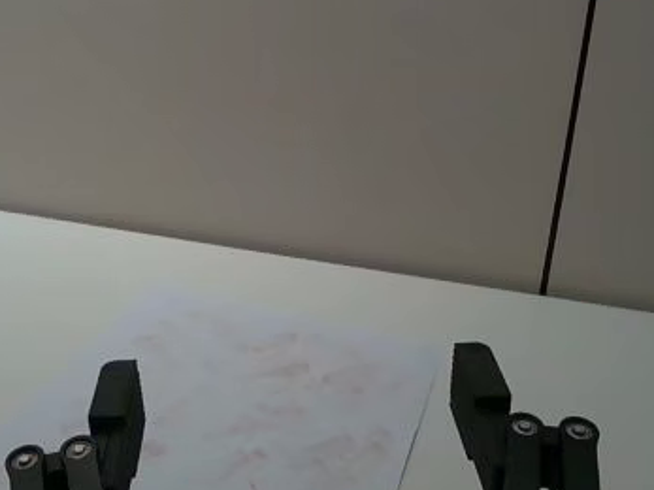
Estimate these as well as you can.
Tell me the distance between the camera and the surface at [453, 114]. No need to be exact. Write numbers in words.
five hundred five millimetres
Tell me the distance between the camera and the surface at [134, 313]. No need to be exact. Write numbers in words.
four hundred ninety-seven millimetres
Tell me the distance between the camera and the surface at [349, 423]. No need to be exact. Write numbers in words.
four hundred twenty-two millimetres
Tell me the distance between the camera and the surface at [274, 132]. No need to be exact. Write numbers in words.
five hundred thirty-eight millimetres
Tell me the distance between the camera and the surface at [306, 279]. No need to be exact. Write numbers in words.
five hundred forty-six millimetres
